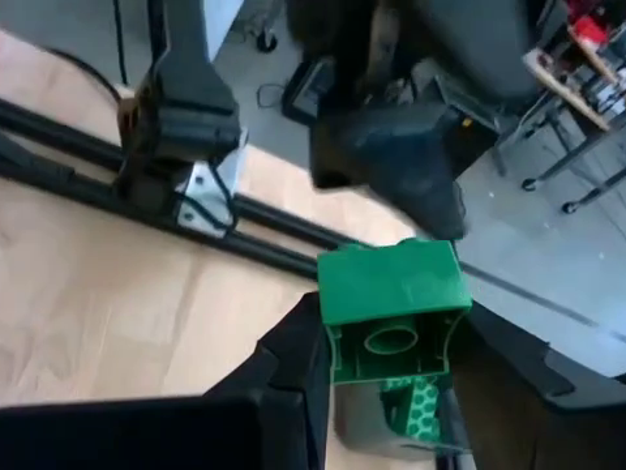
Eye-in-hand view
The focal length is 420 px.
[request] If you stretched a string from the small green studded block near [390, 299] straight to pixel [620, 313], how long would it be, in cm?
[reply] 352.2 centimeters.
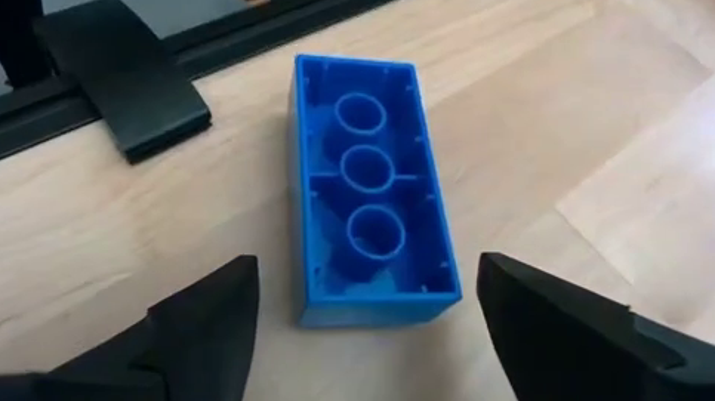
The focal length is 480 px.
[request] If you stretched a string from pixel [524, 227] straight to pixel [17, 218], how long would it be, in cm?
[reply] 12.2 centimeters.
